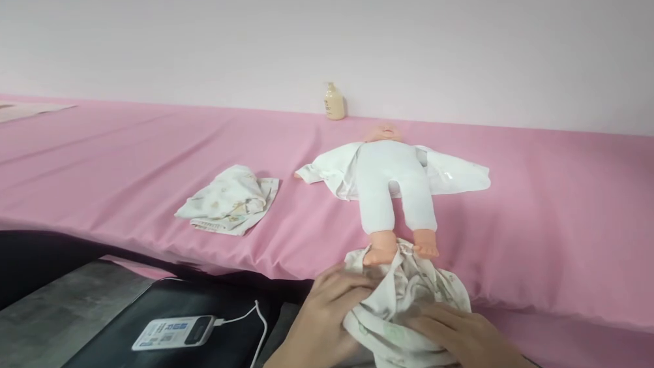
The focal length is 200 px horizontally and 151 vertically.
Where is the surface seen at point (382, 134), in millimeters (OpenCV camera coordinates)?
(147, -170, 514)

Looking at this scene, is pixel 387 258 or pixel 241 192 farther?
pixel 241 192

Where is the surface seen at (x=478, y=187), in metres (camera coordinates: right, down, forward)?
(0.365, 0.011, 0.422)

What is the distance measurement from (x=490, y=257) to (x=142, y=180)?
32.34 inches

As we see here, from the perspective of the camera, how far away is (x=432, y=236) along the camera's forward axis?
30.2 cm

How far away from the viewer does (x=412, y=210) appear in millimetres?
342

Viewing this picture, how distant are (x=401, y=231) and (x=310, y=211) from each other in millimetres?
194

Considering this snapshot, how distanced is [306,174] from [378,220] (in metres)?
0.26

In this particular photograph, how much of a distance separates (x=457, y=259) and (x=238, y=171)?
49.9cm

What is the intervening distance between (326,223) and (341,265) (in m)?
0.14

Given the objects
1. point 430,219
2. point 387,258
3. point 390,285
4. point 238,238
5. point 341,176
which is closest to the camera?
point 390,285

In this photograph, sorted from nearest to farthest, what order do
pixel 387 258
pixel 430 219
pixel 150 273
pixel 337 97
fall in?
1. pixel 387 258
2. pixel 430 219
3. pixel 337 97
4. pixel 150 273

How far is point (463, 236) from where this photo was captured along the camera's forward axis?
12.77 inches

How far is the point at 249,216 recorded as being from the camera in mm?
443

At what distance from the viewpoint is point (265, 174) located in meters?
0.58

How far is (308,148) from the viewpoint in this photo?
2.236 feet

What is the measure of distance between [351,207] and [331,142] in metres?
0.36

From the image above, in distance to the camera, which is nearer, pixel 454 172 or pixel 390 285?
pixel 390 285

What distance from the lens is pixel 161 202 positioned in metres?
0.55

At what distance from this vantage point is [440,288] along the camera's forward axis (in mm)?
250

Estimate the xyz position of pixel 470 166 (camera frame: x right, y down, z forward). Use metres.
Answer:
(0.362, -0.058, 0.445)

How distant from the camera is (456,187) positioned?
430 mm

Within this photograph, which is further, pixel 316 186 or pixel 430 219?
pixel 316 186
